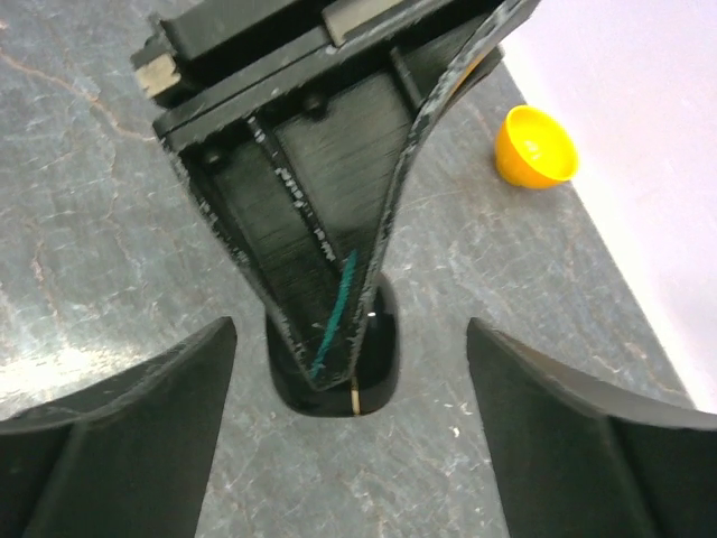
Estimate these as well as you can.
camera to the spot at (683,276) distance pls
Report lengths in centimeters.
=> ~55.6 centimeters
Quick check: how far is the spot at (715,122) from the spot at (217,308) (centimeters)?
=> ~58.7 centimeters
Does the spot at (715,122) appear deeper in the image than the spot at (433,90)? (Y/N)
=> Y
